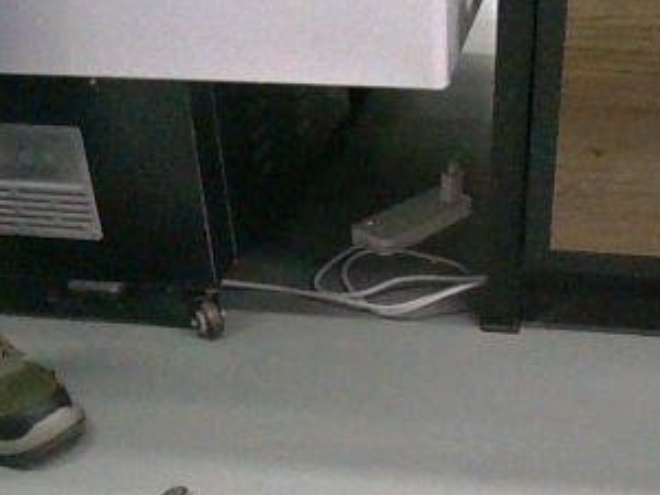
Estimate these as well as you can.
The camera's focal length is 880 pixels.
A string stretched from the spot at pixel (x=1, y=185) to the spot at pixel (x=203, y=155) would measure 25 centimeters.
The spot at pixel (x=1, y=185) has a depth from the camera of 112 centimeters.
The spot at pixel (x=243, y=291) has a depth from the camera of 123 centimeters.
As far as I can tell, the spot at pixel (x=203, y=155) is 107 centimeters from the camera.
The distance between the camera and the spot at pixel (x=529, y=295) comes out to 116 centimeters.
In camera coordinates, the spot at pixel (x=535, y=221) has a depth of 99 centimeters.
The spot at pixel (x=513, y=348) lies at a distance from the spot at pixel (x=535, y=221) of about 17 centimeters.
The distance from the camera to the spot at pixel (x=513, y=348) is 106 centimeters.
